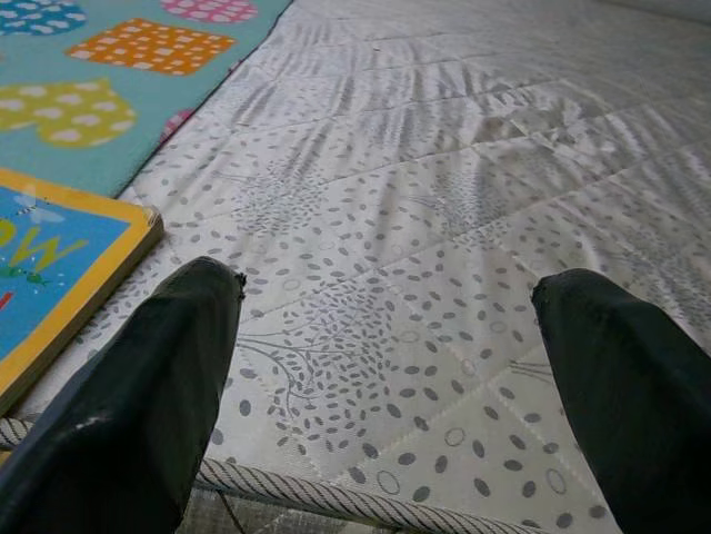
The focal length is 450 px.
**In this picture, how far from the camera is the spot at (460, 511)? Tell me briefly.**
The spot at (460, 511) lies at roughly 19.2 cm from the camera.

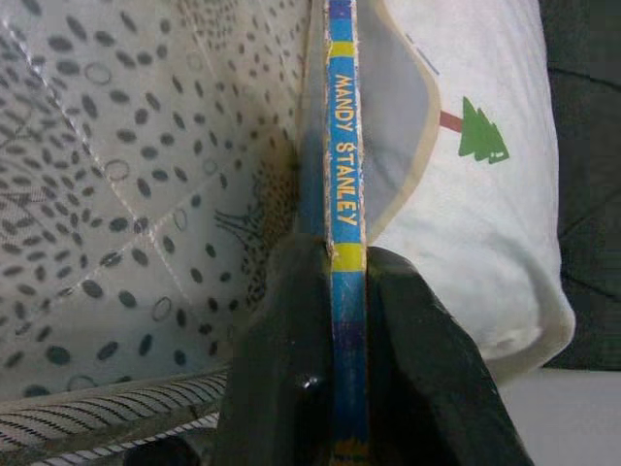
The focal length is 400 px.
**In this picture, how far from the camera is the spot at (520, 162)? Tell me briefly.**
The spot at (520, 162) lies at roughly 27.8 cm from the camera.

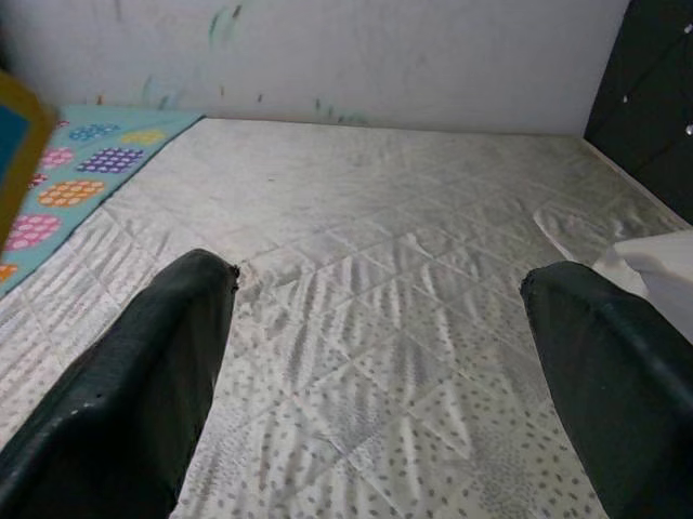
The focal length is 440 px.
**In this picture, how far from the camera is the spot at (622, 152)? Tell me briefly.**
The spot at (622, 152) lies at roughly 113.9 cm from the camera.

